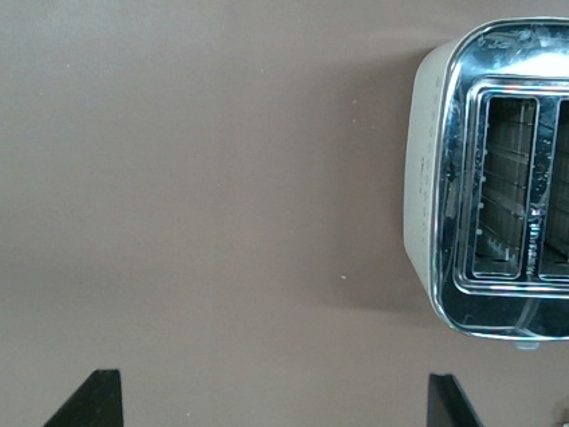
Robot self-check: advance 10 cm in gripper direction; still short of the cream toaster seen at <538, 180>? yes
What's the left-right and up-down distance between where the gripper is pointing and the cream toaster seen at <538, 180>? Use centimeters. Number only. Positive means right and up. 18.6, 4.4
